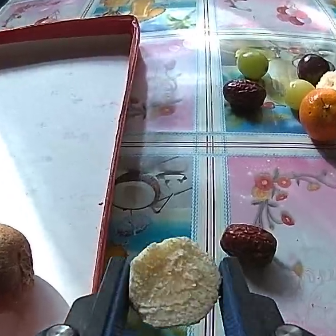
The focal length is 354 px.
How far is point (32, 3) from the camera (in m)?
0.428
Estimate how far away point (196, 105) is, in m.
0.266
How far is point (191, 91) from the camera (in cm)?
27.7
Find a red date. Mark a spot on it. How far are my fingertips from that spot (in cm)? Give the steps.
Where the fingertips would meet: pixel (173, 268), depth: about 13.1 cm
Red date: pixel (248, 244), depth: about 17.2 cm
Forward = object depth - fingertip depth = 17.2 - 13.1 = 4.1 cm
Right of the fingertips: about 3.7 cm
Down from the fingertips: about 0.0 cm
Total distance = sqrt(forward^2 + right^2 + down^2) = sqrt(4.1^2 + 3.7^2 + 0.0^2) = 5.5 cm
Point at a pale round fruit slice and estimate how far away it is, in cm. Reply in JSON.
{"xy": [173, 281], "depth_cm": 10.7}
